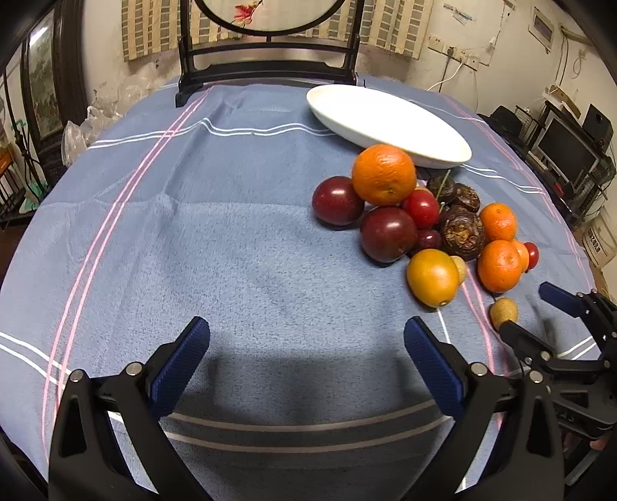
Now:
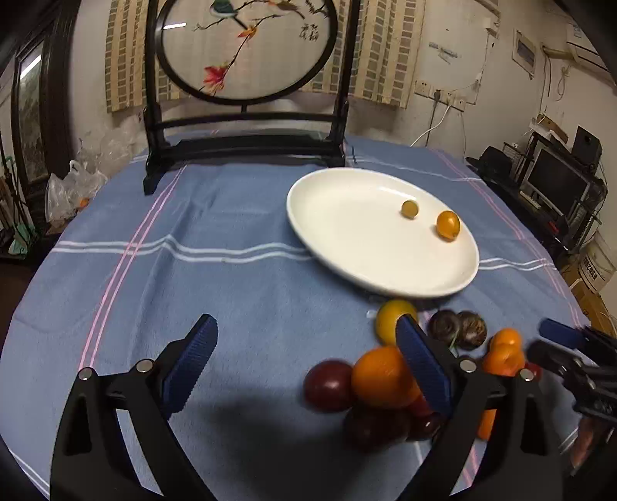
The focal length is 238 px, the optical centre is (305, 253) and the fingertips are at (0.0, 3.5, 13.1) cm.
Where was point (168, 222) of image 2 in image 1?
[202, 115]
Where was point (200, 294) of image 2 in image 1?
[232, 151]
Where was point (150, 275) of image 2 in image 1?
[189, 140]
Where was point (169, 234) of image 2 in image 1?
[205, 118]
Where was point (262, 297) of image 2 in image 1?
[284, 151]
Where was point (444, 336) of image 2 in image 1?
[439, 189]
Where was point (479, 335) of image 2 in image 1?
[472, 201]
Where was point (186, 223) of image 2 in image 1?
[218, 116]
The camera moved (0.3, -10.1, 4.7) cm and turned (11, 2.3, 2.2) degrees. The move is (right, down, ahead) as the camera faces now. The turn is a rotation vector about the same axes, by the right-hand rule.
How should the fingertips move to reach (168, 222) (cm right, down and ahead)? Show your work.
Match in image 1: (202, 115)
Lens distortion: too large to triangulate
Depth ≈ 26.1 cm
Right of the camera ≈ -17.3 cm
Down from the camera ≈ -3.8 cm
From the fingertips = (right, down, depth) − fingertips = (-17.3, -3.8, 26.1) − (0.0, 3.5, 13.1) = (-17.3, -7.3, 13.0) cm
Between the fingers? no
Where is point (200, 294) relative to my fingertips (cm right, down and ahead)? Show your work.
Match in image 1: (232, 151)
Lens distortion: too large to triangulate
Depth ≈ 20.3 cm
Right of the camera ≈ -9.8 cm
Down from the camera ≈ 3.8 cm
From the fingertips = (right, down, depth) − fingertips = (-9.8, 3.8, 20.3) − (0.0, 3.5, 13.1) = (-9.8, 0.3, 7.2) cm
Between the fingers? no
